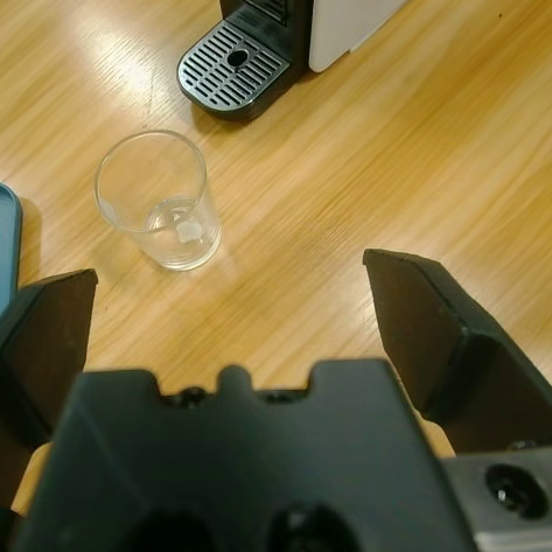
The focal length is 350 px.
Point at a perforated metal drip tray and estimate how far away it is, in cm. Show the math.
Location: (228, 70)
Edges: (196, 102), (257, 41)
Size in the image = √((257 - 196)² + (102 - 41)²) = 86 px
Real size ≈ 7.7 cm
Distance from the camera = focal length × real size / size in the image = 350 × 7.7 / 86 = 31.3 cm
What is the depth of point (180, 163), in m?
0.25
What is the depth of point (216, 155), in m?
0.31
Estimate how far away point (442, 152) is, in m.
0.28
